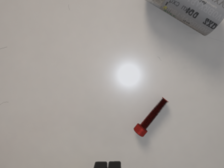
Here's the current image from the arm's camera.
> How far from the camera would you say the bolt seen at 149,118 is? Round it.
Roughly 5 inches.
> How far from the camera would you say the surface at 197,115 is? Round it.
Roughly 6 inches.
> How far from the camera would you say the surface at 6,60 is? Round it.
Roughly 6 inches.
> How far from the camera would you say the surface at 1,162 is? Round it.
Roughly 6 inches.
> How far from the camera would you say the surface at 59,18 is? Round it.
Roughly 6 inches.
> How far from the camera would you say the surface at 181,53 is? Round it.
Roughly 5 inches.
